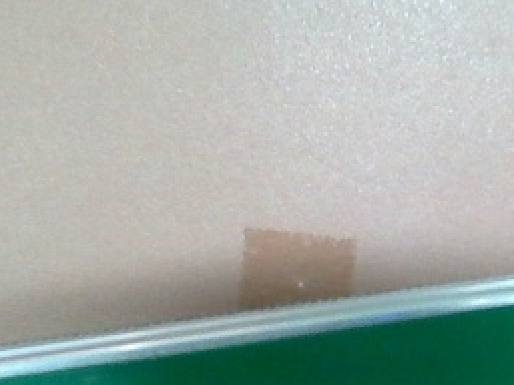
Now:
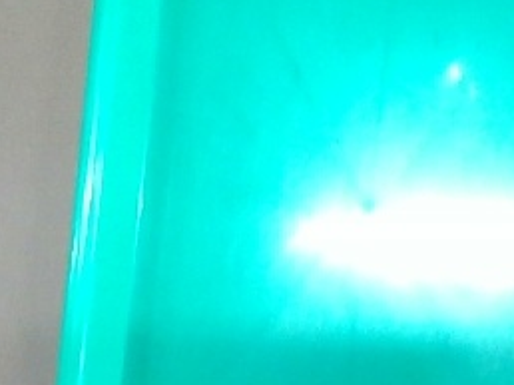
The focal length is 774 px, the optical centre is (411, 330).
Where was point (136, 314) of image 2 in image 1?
out of view
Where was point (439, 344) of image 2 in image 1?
out of view
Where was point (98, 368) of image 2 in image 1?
out of view
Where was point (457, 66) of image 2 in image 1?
out of view
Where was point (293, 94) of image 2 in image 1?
out of view
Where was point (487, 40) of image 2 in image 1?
out of view
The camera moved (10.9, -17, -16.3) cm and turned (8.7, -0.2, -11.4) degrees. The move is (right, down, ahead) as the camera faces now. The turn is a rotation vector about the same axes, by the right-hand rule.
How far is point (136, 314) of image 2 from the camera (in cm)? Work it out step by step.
Match in image 1: out of view, so can't triangulate
Estimated depth ≈ 35.6 cm
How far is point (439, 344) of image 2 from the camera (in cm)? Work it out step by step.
Match in image 1: out of view, so can't triangulate
Estimated depth ≈ 35.5 cm
